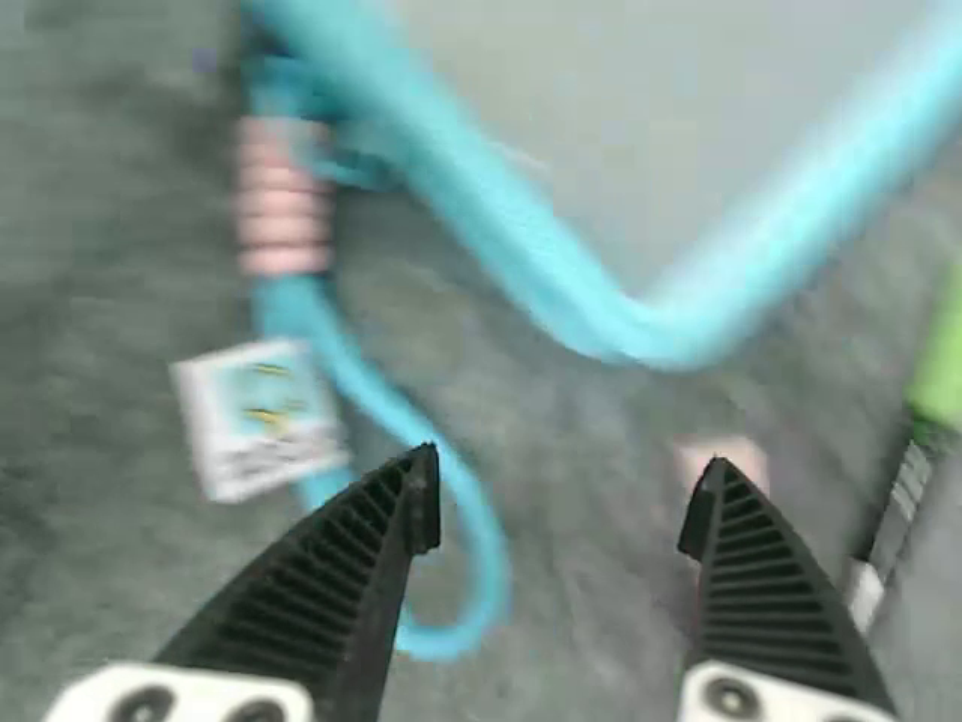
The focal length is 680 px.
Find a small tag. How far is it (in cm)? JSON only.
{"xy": [256, 402], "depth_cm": 14.8}
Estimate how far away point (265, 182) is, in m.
0.16
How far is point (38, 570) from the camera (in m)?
0.15
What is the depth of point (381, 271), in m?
0.16
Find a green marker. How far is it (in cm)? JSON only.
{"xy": [934, 397], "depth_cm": 17.3}
